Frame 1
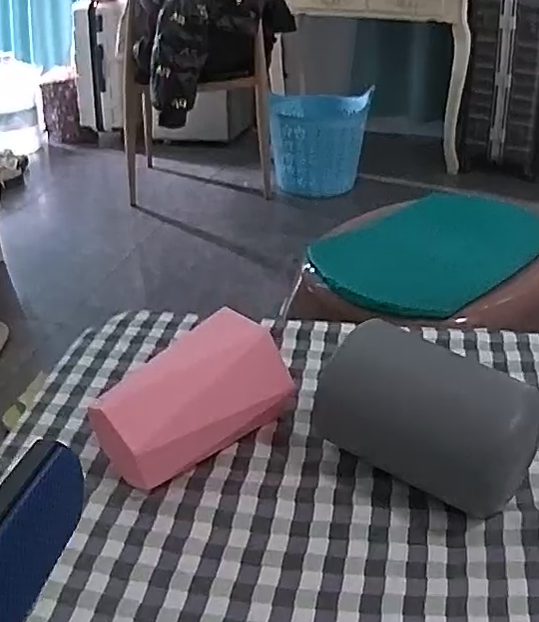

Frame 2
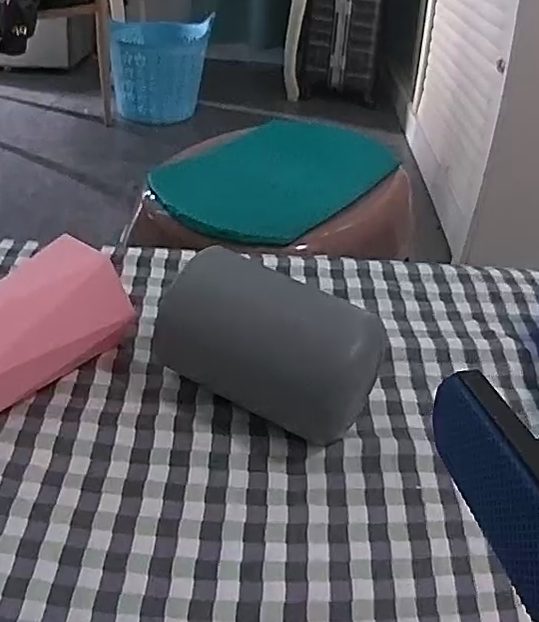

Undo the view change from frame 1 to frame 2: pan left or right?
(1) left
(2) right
1
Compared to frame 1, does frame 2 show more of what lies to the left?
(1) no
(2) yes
1
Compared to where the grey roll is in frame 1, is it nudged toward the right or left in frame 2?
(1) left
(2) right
1
